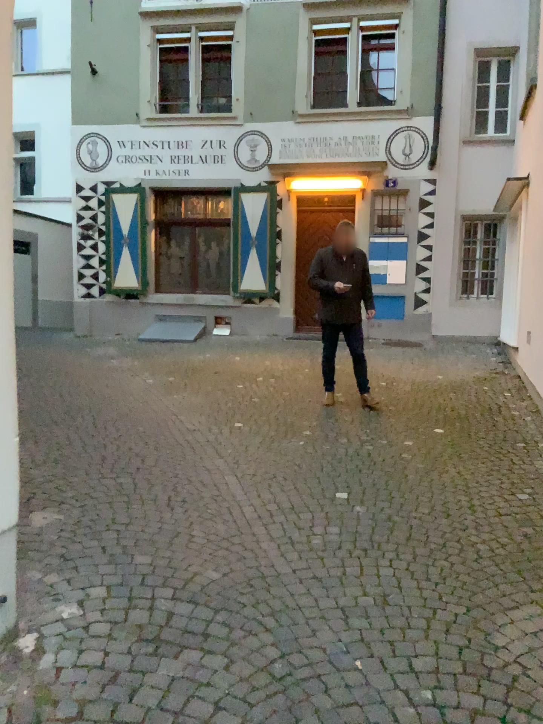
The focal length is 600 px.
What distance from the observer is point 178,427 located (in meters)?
4.71

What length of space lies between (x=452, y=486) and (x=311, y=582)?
1.39 metres

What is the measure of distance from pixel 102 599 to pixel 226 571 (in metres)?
0.56

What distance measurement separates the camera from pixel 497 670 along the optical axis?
2.01 meters

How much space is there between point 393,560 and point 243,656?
0.97 metres

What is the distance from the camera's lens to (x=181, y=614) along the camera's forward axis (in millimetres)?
2223

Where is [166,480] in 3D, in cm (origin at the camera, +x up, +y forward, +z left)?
(-76, 359, 62)

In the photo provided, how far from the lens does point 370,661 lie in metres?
2.04

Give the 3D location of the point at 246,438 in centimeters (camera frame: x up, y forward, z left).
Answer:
(-64, 453, 18)

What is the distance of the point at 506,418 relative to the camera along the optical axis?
4.92m

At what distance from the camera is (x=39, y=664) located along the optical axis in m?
1.87

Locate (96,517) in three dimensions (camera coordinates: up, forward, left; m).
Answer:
(-0.81, 2.97, 0.86)

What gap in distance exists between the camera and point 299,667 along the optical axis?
78.2 inches

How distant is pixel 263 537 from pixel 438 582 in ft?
2.82

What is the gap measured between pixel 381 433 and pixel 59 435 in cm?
239

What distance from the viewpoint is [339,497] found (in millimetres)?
3457

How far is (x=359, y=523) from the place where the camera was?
3.13m
